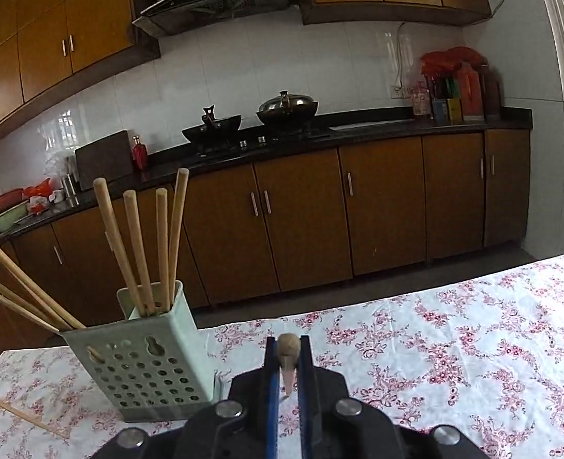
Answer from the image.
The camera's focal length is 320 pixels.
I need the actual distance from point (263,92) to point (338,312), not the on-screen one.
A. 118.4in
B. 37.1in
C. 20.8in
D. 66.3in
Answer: D.
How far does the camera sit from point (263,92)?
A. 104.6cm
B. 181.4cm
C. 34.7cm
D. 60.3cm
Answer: B.
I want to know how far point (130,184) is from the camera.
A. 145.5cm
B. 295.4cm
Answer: A.
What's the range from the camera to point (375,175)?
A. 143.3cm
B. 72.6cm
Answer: A.
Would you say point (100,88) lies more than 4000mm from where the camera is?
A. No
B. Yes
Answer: A.
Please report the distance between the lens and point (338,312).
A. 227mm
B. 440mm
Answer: B.
